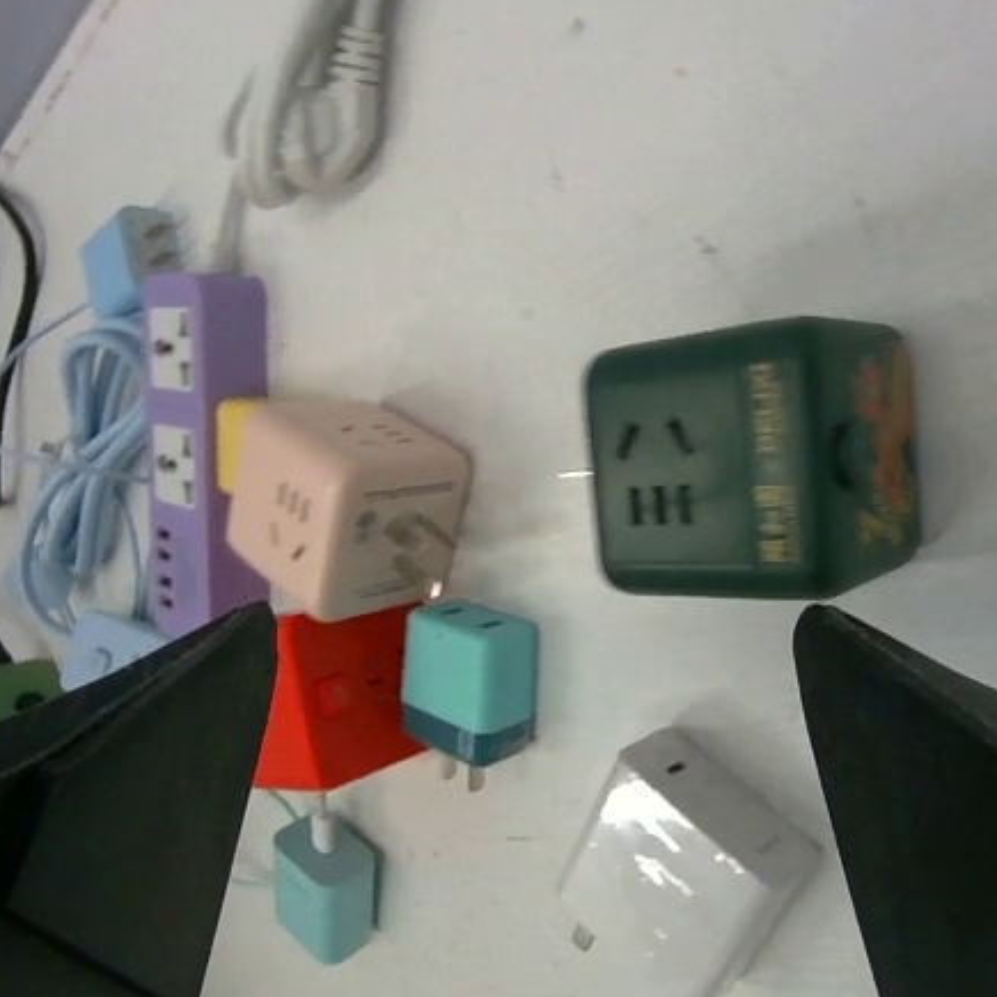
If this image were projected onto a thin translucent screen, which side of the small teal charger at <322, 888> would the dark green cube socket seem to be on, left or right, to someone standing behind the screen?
left

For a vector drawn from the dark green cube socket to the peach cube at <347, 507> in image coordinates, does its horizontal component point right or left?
left

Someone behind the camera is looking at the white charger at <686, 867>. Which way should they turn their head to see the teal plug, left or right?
left

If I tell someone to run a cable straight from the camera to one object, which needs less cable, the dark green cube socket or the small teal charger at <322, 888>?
the dark green cube socket

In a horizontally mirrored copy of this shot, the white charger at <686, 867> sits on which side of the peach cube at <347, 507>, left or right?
left

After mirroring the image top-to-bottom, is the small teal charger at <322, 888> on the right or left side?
left

